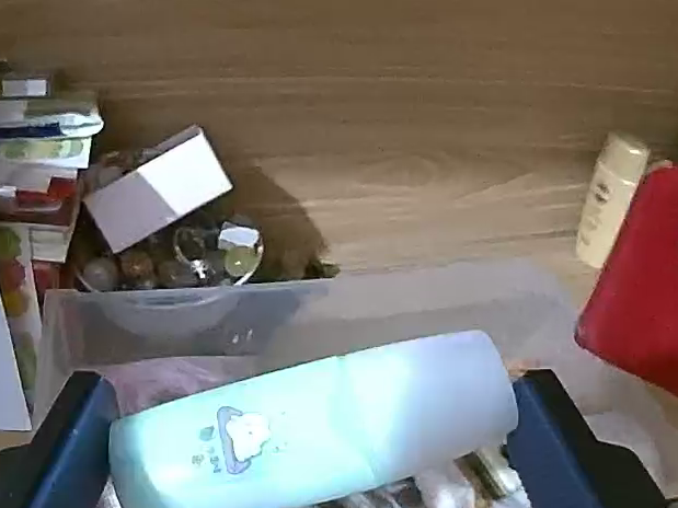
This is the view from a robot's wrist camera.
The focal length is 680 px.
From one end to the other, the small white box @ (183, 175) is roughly 0.07 m.
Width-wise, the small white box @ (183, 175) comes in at 0.03 m.
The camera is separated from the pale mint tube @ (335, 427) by 0.10 m.
